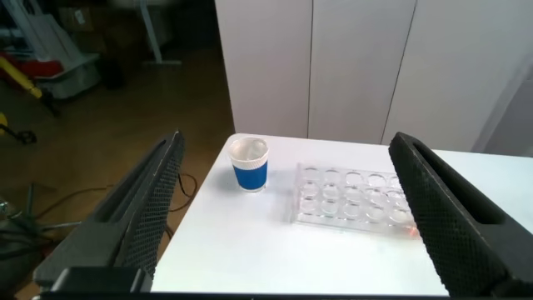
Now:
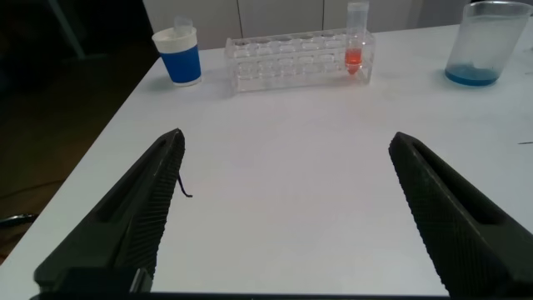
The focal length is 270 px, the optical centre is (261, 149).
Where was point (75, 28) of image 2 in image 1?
[159, 35]
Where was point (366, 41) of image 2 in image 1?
hidden
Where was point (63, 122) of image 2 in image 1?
[134, 126]
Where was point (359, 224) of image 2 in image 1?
out of view
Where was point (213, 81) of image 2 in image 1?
[276, 190]
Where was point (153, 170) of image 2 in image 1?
on the gripper
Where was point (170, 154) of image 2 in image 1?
on the gripper
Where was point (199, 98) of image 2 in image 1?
[259, 216]
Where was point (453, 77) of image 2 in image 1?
out of view
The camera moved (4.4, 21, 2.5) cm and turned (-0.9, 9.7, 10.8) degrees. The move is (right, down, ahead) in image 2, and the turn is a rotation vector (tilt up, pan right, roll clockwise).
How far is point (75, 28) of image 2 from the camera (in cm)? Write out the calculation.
In image 1: (159, 35)
Lens distortion: small
Corrected for the turn = (159, 35) rotated by (0.9, -9.7, -10.8) degrees = (79, 47)
Parallax in y = 47 − 28 = 19 px
Pixels from centre = 47 − 149 = -102 px
Depth = (focal length × move down − pixels from centre × move ahead) / parallax = (270 × 21 − (-102) × 2.5) / 19 = (5670 − (-255)) / 19 = 5925 / 19 = 311.8 cm
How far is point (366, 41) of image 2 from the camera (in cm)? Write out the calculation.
In image 1: hidden, so can't triangulate
Depth by eye ≈ 42.2 cm
